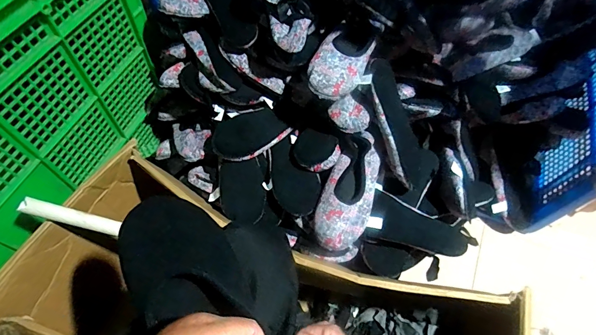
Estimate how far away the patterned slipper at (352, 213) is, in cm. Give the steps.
Edge pixels: (372, 135), (329, 251)
Real size parallel to the image plane ≈ 23.3 cm
Size in pixels = sqrt((372 - 329)^2 + (251 - 135)^2) = 124 px
Focal length ≈ 350 px
Distance = focal length * real size / size in pixels = 350 * 23.3 / 124 = 65.8 cm
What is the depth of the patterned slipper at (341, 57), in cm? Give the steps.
Edge pixels: (341, 24), (341, 97)
Real size parallel to the image plane ≈ 14.2 cm
Size in pixels = 97 - 24 = 73 px
Distance = focal length * real size / size in pixels = 350 * 14.2 / 73 = 68.1 cm
